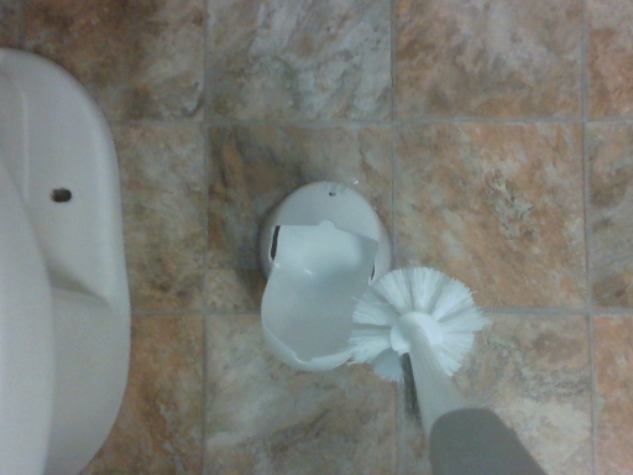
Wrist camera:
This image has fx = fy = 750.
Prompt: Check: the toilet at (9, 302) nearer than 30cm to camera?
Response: No.

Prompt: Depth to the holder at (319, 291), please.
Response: That's 71.2cm.

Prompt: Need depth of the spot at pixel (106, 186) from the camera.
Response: 78.6cm from the camera.

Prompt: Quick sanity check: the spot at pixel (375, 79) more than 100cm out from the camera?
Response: No.

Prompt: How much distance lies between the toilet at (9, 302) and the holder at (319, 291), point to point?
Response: Around 34.0cm, point to point.

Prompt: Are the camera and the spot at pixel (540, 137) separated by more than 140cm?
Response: No.

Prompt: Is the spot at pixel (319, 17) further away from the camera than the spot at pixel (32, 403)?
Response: Yes.

